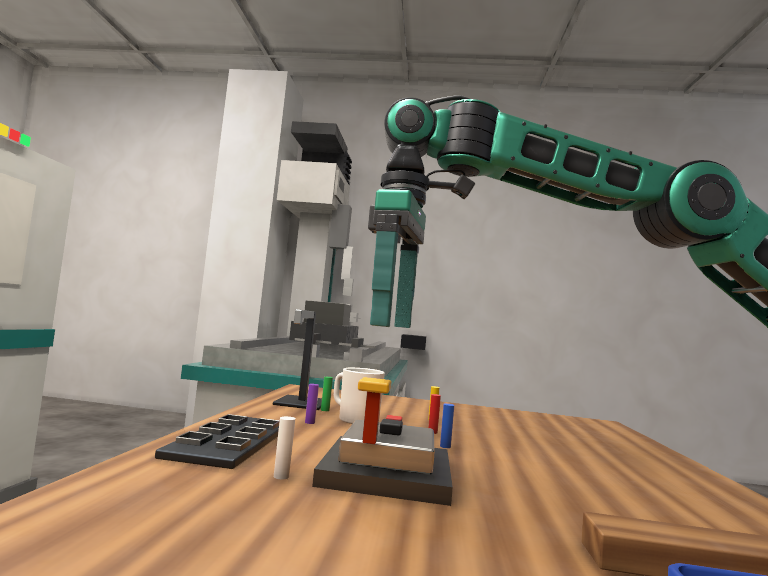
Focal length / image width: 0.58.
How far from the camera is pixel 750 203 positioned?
607mm

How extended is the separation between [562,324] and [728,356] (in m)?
1.38

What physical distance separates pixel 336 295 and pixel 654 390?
2898mm

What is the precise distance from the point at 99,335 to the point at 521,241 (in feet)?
13.55

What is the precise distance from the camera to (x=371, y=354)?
286.5 centimetres

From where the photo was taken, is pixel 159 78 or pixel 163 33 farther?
pixel 159 78

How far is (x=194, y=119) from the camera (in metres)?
4.56

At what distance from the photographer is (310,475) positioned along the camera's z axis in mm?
554

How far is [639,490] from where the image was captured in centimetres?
61.9

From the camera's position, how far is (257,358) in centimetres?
233.6

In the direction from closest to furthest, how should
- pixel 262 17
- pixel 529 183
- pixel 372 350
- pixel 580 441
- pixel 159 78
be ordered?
pixel 529 183, pixel 580 441, pixel 372 350, pixel 262 17, pixel 159 78

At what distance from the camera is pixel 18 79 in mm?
4637

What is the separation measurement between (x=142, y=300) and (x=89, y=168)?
1479 millimetres

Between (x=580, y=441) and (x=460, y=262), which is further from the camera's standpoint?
(x=460, y=262)

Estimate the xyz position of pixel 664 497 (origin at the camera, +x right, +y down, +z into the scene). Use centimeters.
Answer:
(36.7, 27.4, 60.0)

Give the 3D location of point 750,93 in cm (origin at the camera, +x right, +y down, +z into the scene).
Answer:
(323.5, -171.7, 404.9)

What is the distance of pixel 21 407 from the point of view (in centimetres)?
200.6

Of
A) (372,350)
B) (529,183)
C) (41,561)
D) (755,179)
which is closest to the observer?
(41,561)

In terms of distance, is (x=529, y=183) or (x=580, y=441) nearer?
(x=529, y=183)

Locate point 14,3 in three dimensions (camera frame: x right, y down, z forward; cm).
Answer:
(-304.4, -234.4, 377.9)

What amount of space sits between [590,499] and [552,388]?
371.4 cm

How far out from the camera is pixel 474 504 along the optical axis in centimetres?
51.2

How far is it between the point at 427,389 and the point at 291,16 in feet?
10.78
